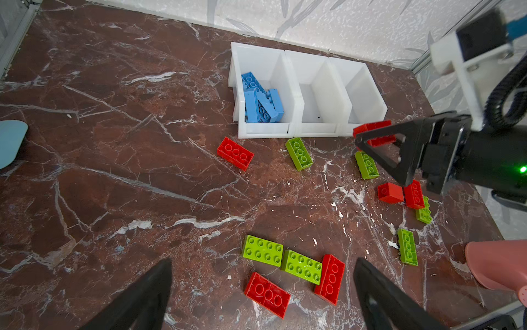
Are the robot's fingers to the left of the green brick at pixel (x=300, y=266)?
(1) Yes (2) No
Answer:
1
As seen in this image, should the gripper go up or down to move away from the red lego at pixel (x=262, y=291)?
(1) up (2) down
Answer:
1
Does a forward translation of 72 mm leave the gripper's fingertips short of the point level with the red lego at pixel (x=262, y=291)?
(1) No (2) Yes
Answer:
2
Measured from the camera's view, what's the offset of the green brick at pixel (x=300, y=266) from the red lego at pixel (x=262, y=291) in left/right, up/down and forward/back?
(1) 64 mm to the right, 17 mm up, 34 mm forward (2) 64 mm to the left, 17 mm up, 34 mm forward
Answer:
1
